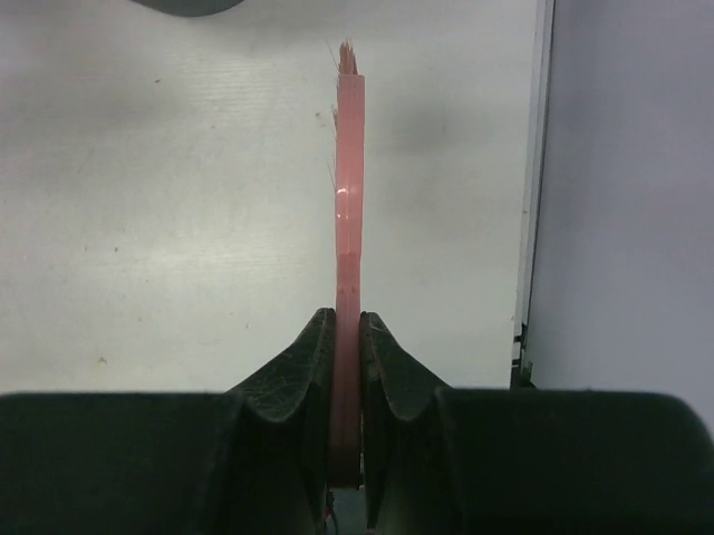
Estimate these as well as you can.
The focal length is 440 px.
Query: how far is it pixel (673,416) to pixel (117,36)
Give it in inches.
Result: 16.2 in
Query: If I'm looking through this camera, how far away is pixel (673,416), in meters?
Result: 0.033 m
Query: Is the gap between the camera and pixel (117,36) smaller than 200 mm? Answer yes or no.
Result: No
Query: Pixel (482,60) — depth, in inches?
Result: 14.3 in
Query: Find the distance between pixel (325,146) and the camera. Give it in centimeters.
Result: 37.6 cm
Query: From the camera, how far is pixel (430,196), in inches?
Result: 15.7 in
